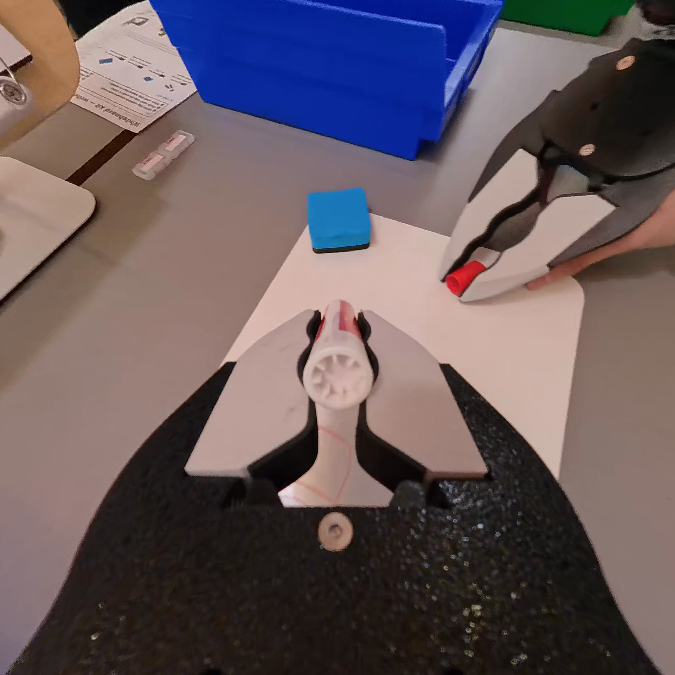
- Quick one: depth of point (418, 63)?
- roughly 21.0 cm
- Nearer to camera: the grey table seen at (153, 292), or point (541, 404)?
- point (541, 404)
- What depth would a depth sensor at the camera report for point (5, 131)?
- roughly 17.7 cm
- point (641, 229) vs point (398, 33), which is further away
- point (398, 33)
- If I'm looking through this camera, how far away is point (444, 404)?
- roughly 7.9 cm
